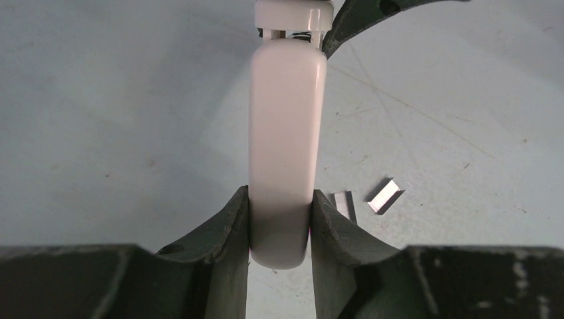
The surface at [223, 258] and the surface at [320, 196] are 2.5in apart.
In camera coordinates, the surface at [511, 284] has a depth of 1.2in.
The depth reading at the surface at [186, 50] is 7.8in.
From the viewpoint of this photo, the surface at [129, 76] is 7.4in away.
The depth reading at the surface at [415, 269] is 1.4in.
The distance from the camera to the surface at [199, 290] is 2.2in.
